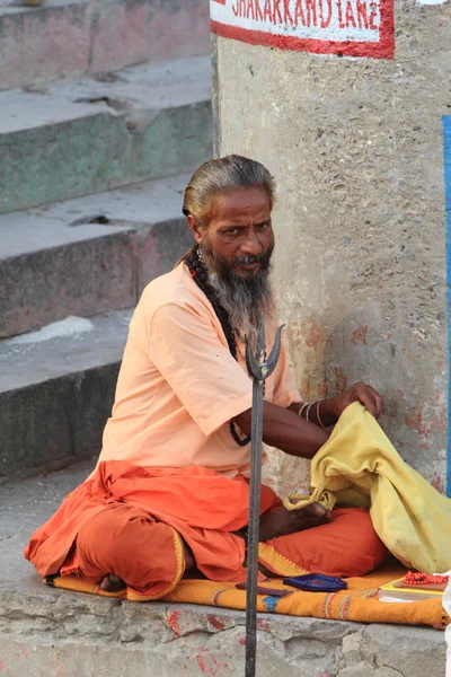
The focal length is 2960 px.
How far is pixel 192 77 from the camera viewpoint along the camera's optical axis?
15.6 metres

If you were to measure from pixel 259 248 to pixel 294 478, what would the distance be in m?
1.42

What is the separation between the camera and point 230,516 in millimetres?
8336

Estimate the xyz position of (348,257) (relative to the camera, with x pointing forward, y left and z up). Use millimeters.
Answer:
(8797, -367, 240)

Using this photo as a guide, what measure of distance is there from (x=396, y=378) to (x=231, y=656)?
119cm

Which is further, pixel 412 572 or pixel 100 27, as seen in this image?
pixel 100 27

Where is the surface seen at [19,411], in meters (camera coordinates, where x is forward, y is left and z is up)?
(10.73, 0.75, -0.26)

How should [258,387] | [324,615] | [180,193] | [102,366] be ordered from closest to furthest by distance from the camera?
[258,387] → [324,615] → [102,366] → [180,193]

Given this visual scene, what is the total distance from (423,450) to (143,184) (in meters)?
5.78

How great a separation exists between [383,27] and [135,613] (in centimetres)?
177

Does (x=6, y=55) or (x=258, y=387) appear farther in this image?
(x=6, y=55)

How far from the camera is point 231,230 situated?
27.1ft

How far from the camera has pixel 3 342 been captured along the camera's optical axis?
11875mm

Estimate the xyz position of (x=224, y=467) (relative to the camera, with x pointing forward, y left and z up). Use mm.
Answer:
(8523, 2, -372)

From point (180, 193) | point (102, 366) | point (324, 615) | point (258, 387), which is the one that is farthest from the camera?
point (180, 193)

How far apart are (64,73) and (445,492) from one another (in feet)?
22.2

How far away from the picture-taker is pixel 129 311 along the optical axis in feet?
42.1

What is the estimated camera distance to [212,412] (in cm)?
815

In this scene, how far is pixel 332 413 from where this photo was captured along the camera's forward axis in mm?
8852

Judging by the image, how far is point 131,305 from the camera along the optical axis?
12.9 m

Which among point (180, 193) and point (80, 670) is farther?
point (180, 193)

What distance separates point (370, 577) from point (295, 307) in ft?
3.69

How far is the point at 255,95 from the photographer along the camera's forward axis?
919cm
